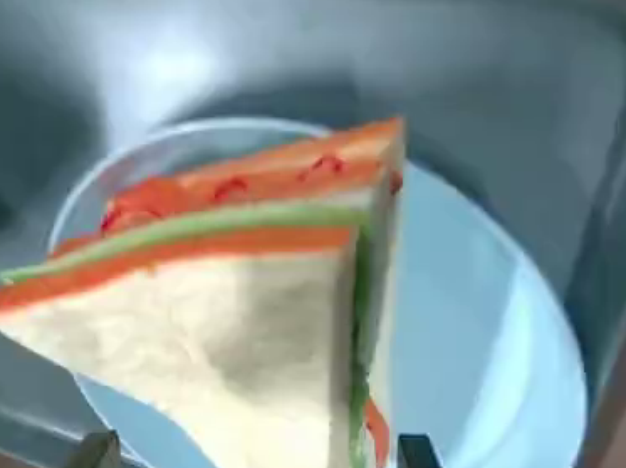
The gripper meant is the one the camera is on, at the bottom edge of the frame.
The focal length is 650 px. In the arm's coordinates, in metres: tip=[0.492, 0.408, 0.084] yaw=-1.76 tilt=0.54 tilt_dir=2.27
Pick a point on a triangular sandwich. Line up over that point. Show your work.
Triangular sandwich: pixel (229, 324)
Spot straight below the gripper: (280, 419)
Offset right in the picture: about -0.009 m
Offset up in the picture: about 0.032 m
Picture right, in the arm's axes = (cos(yaw), sin(yaw)) = (cos(-1.76), sin(-1.76)) = (-0.188, -0.982)
Picture up, in the arm's axes = (-sin(yaw), cos(yaw)) = (0.982, -0.188)
Move = offset right * picture right + offset up * picture up = -0.009 * (-0.188, -0.982) + 0.032 * (0.982, -0.188) = (0.033, 0.003) m
New position = tip + move = (0.492, 0.408) + (0.033, 0.003) = (0.525, 0.411) m
Distance to move = sqrt(0.033^2 + 0.003^2) = 0.033 m
Lined up to begin with (within 0.02 m)? 0.033 >= 0.02, so no
